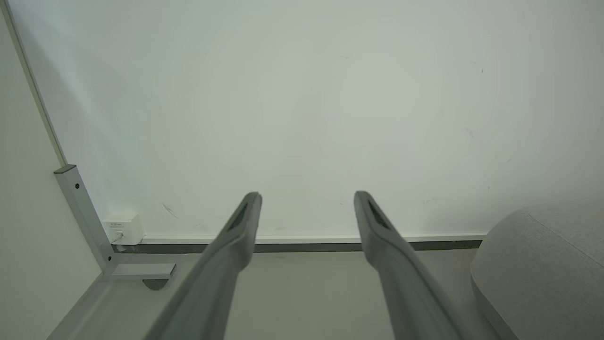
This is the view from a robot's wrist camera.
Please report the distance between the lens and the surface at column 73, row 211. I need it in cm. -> 51.1
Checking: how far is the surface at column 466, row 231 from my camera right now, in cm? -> 79.9
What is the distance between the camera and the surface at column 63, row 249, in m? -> 0.487
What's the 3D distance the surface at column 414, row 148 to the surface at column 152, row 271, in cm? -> 81.1
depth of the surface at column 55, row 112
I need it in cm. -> 56.7
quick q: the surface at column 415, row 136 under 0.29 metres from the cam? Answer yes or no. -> no
